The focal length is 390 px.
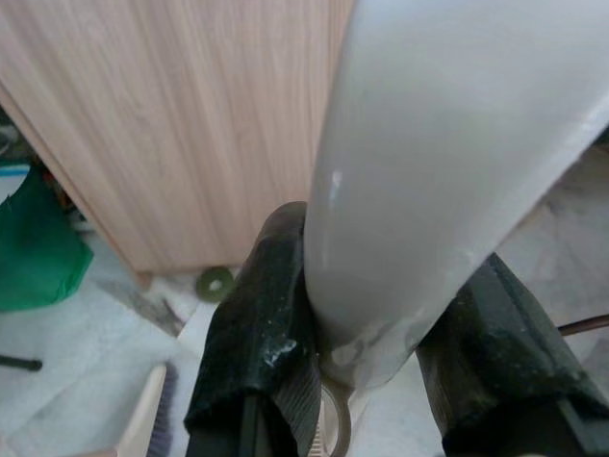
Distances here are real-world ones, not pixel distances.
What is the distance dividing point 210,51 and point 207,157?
18.2 cm

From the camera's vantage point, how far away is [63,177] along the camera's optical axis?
2.155ft

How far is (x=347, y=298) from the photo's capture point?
61 mm

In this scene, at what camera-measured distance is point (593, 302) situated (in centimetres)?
87.1

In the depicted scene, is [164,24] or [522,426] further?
[164,24]

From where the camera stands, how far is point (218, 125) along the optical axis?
59.0 centimetres

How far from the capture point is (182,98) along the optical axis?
0.551 m

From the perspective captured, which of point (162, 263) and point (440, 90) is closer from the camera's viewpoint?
point (440, 90)

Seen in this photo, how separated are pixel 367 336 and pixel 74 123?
2.104 ft

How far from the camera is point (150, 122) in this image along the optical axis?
0.581 m

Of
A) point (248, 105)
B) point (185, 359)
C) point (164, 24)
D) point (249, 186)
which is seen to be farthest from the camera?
point (185, 359)

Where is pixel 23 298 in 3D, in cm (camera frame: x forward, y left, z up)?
(89.5, 64.0, -16.0)

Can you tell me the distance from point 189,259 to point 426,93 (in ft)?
2.797

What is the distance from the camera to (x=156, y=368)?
2.696 feet

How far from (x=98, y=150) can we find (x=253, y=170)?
24.5 centimetres

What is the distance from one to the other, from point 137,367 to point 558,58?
936mm

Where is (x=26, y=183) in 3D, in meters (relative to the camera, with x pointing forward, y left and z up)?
(0.858, 0.610, 0.099)

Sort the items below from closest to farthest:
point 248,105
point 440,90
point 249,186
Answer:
point 440,90 → point 248,105 → point 249,186

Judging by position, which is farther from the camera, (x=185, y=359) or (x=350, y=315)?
(x=185, y=359)

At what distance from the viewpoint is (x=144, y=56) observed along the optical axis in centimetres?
49.9

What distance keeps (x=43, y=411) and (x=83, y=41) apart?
726 millimetres

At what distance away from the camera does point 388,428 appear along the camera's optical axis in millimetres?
738

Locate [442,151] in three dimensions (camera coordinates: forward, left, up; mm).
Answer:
(61, -21, 12)
